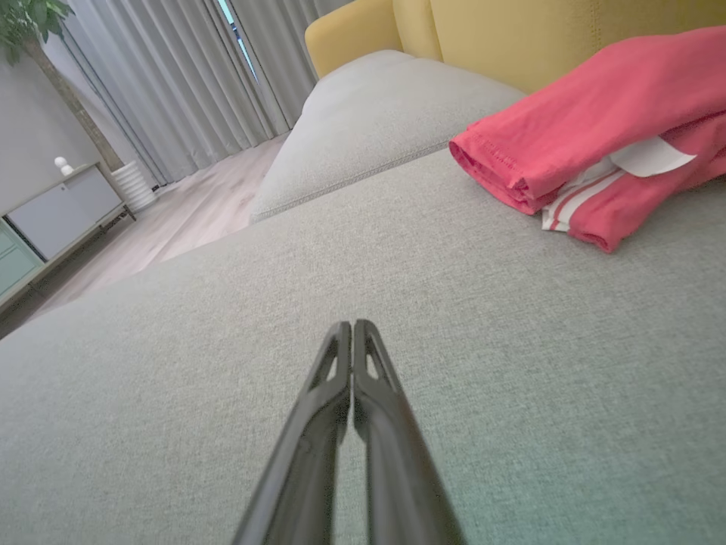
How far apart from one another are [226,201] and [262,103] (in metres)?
1.707

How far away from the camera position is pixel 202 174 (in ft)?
11.614

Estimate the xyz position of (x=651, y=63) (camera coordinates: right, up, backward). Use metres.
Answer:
(0.173, 0.125, -0.233)

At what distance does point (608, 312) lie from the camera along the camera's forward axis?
0.587ft

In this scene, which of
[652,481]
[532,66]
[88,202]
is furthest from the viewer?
[88,202]

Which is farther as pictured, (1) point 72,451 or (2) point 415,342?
(1) point 72,451

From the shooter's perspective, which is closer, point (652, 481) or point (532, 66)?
point (652, 481)

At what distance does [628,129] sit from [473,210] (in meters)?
0.104

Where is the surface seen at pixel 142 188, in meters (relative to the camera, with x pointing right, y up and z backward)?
(-1.899, 0.727, -3.180)

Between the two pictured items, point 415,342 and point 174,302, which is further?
point 174,302

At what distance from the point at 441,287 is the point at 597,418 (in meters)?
0.106

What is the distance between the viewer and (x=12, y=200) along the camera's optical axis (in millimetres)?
2302

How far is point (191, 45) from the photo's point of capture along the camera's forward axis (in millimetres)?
3285

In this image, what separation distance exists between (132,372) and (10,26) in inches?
141.79

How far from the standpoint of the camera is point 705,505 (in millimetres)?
116

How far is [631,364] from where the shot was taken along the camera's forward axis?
158 millimetres

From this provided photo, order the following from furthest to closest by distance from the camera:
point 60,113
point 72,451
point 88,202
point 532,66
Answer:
point 60,113 → point 88,202 → point 532,66 → point 72,451

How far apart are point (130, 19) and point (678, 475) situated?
4.308 m

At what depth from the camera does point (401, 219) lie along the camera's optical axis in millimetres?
312

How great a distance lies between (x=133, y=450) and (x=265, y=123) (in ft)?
12.524

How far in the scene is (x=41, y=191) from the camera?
2.198 meters

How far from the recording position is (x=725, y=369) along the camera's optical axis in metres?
0.144

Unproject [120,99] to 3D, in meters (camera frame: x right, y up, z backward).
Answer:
(-2.263, 1.615, -3.466)
